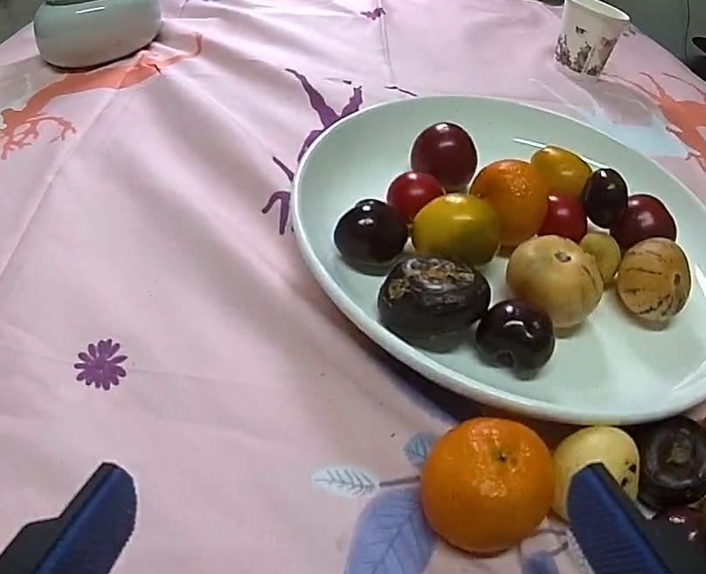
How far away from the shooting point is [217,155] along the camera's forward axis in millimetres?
335

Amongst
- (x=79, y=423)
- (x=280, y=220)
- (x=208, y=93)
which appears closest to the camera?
(x=79, y=423)

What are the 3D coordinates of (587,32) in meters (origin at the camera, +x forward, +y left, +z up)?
(0.460, -0.235, 0.258)

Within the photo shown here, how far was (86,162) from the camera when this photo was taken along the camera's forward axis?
1.082 ft

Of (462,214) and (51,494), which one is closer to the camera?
(51,494)

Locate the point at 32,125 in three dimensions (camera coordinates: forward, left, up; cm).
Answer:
(37.3, 26.3, 13.7)

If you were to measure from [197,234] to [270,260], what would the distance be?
4.8 cm

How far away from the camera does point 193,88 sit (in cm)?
40.6

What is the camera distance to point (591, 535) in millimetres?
96

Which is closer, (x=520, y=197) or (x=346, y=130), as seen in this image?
(x=520, y=197)

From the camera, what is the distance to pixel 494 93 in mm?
448

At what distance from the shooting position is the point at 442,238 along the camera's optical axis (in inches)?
9.54

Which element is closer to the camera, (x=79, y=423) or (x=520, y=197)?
(x=79, y=423)

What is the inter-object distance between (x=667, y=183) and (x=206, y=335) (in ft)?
0.990

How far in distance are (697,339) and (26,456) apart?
0.321 meters

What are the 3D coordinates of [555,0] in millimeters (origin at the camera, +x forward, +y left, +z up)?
(1104, -488, 700)

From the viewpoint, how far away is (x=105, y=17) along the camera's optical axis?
0.435 m

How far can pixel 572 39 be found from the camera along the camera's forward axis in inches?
18.77

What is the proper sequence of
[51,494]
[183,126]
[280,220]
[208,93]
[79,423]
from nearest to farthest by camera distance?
1. [51,494]
2. [79,423]
3. [280,220]
4. [183,126]
5. [208,93]

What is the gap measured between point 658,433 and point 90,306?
0.864 feet

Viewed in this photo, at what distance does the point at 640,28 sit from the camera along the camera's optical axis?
1.134 metres

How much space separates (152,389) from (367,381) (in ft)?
0.297

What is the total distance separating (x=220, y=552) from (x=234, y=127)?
0.919ft
